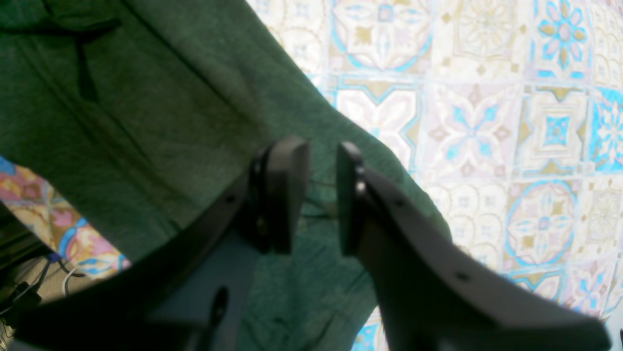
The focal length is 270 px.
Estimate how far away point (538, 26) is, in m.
0.23
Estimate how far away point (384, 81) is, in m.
0.21
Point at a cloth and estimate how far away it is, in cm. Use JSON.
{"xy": [148, 99], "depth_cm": 17.4}
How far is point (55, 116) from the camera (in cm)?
16.5
